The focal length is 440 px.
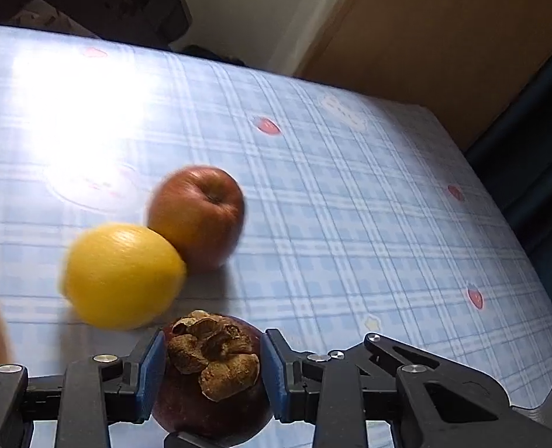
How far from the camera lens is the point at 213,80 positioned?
0.422 meters

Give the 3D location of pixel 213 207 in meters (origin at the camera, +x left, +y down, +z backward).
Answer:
(0.034, -0.009, -0.237)

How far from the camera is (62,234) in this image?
24.0 cm

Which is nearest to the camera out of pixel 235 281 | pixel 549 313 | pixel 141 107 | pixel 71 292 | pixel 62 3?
pixel 71 292

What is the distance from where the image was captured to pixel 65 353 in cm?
20.2

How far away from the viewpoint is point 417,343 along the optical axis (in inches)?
12.99

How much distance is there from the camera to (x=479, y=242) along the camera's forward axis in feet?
1.567

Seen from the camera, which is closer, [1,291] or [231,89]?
[1,291]

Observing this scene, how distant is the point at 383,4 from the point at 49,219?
0.535m

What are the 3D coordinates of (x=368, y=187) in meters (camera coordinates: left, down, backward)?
(-0.092, -0.036, -0.428)

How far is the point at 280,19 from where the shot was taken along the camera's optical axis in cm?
118.1

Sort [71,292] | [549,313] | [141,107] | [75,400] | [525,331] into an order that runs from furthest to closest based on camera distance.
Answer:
[549,313], [525,331], [141,107], [71,292], [75,400]

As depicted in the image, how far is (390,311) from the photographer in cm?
33.8

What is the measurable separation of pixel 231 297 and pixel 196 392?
133 millimetres

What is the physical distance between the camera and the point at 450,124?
0.690m

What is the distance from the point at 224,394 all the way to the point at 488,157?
2.323 feet

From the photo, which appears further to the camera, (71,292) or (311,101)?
(311,101)

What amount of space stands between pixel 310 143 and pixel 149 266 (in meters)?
0.263

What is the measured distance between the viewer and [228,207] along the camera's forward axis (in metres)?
0.249

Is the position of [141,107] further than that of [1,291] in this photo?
Yes

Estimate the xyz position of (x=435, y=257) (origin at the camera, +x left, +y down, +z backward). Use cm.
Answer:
(-15.9, 3.2, -41.2)

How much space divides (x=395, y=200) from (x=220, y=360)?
33.2 cm

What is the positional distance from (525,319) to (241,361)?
0.424 metres
